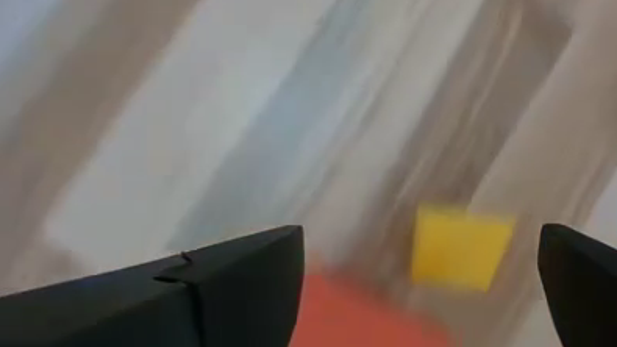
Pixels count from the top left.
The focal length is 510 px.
Could you estimate how far the point at (528, 38) is from the camera (cm)? 20.8
Camera distance of the point at (420, 114) (cm)? 21.1
Camera-wise, the point at (191, 91) or the point at (577, 319), which is closer? point at (577, 319)
So how far away from us is the point at (189, 25) in this picture (cm)? 22.0
Along the viewing direction, how far away is the point at (514, 83) (cm)? 20.8
